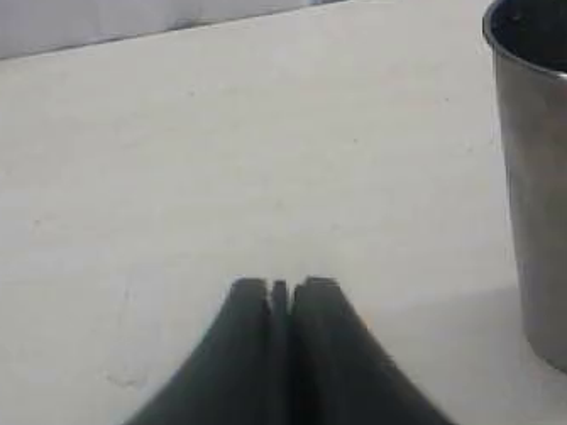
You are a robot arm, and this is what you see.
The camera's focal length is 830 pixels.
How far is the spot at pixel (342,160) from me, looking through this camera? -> 48.9 centimeters.
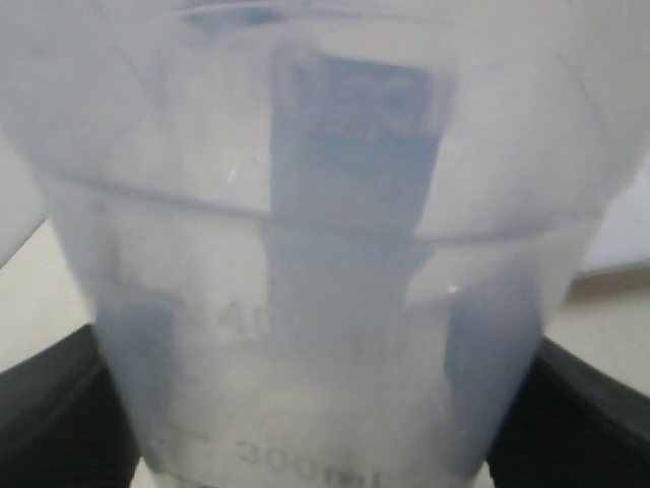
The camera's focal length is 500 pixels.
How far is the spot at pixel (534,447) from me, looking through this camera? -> 8.9 centimeters.
